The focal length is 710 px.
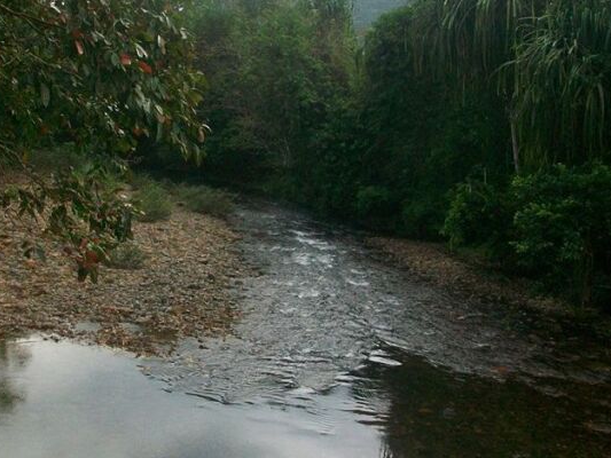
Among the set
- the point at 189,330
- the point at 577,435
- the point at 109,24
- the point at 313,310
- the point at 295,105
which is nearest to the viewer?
the point at 109,24

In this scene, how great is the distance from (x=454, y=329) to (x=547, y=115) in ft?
12.8

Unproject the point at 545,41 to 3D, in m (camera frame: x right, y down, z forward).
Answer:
(4.03, -3.15, 11.97)

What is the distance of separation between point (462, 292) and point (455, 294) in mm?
299

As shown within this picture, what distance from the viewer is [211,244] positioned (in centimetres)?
1713

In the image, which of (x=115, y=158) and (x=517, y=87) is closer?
(x=115, y=158)

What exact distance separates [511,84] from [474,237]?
3312mm

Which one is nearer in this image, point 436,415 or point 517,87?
point 436,415

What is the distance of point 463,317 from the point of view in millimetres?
11669

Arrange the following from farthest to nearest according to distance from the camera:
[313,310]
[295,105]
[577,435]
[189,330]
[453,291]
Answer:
[295,105]
[453,291]
[313,310]
[189,330]
[577,435]

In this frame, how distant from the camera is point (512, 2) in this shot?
13731 millimetres

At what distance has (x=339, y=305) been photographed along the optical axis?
39.4 feet

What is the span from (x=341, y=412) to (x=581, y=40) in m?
7.86

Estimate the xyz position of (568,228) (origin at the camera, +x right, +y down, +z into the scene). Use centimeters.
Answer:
(398, -1, 1080)

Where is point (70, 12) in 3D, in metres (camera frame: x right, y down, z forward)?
(-1.40, -1.30, 4.22)

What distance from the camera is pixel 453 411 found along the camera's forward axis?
7.47m

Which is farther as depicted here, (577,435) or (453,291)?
(453,291)

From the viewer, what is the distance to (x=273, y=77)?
27.9m

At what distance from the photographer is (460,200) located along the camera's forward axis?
14.2 m

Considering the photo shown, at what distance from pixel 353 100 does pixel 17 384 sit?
64.3ft

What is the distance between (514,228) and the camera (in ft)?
45.2

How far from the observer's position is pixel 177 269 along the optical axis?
13428mm

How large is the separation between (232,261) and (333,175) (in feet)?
34.4
